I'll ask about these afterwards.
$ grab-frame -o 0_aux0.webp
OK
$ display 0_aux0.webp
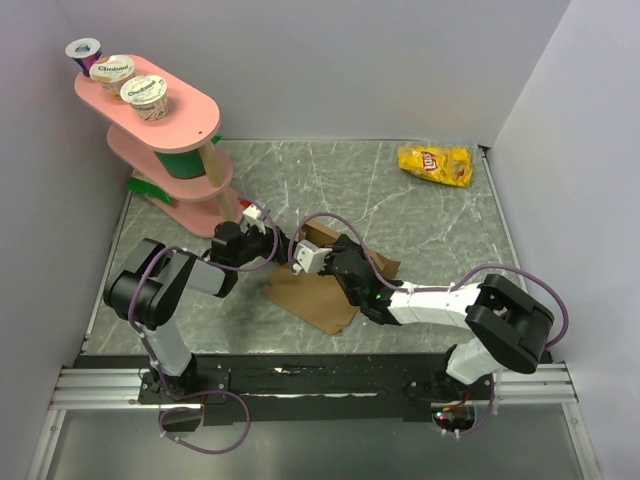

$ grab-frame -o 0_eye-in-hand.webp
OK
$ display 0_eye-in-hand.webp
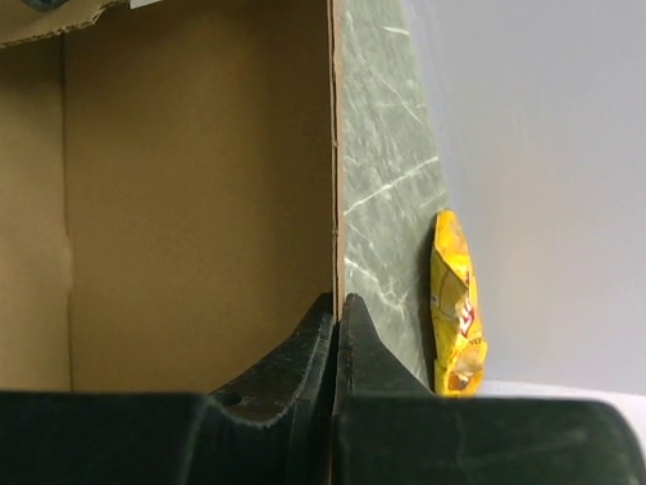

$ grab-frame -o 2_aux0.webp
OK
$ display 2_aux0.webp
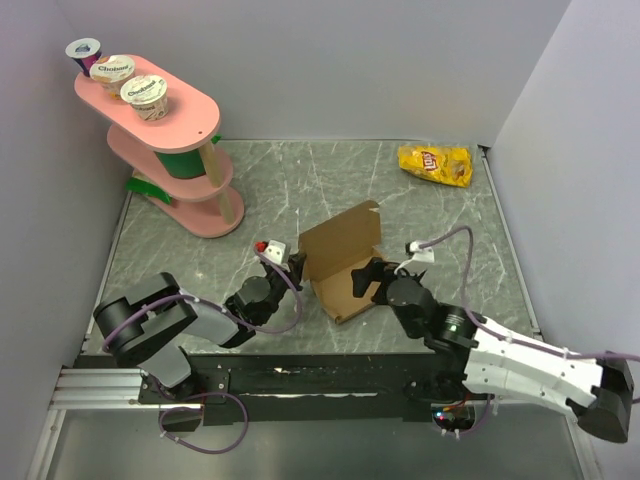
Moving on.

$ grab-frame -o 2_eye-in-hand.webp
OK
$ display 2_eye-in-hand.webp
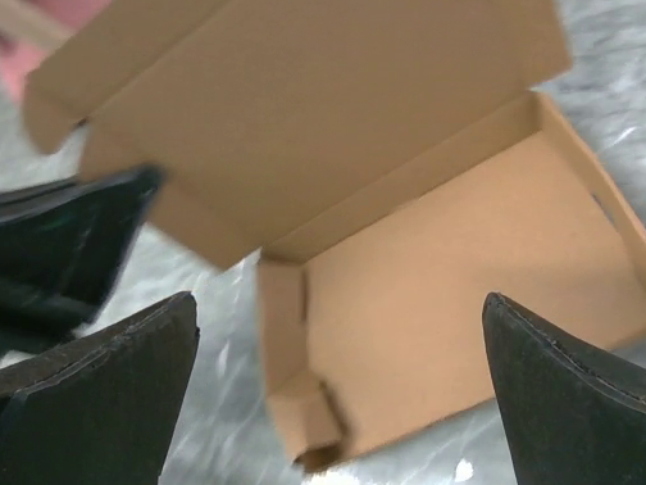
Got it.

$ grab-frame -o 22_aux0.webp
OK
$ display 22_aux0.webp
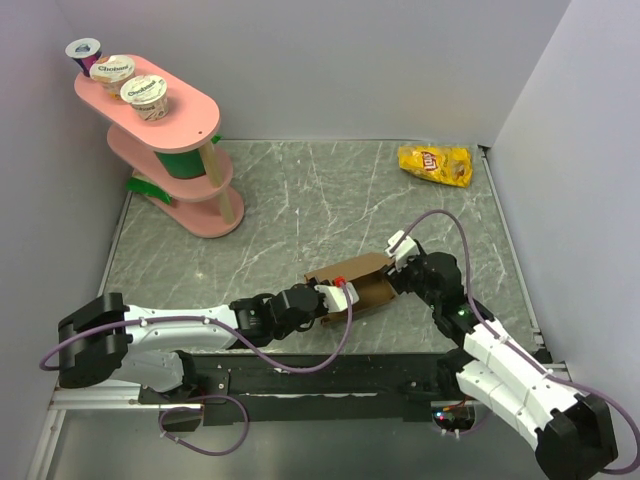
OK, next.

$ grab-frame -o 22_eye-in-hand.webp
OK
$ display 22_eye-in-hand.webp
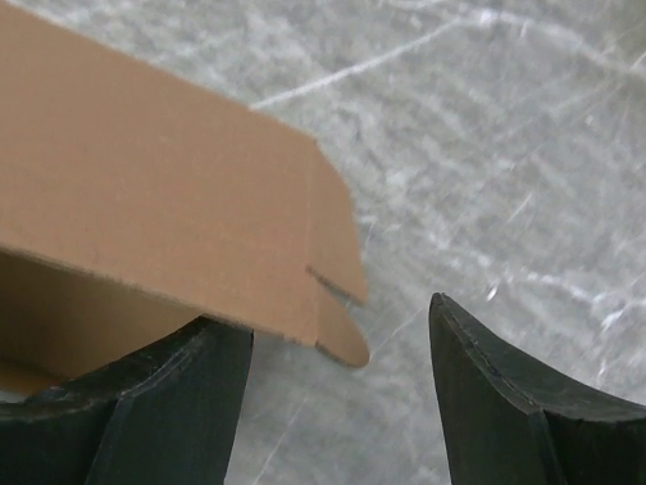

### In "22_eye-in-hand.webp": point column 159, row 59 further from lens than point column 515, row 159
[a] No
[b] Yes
[a]

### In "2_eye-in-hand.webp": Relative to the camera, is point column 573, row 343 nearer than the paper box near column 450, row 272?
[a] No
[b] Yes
[b]

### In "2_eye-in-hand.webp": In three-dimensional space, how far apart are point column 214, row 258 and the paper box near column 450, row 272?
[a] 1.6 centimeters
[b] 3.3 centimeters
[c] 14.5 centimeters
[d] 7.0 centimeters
[c]

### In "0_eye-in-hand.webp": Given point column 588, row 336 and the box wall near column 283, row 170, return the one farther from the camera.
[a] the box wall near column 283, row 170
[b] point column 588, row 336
[b]

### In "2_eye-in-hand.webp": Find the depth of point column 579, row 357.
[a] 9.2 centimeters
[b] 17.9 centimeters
[a]

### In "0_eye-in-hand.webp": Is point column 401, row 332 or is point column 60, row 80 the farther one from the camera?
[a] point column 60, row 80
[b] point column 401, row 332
[b]

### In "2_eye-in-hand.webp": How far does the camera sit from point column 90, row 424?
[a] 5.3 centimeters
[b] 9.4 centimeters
[b]

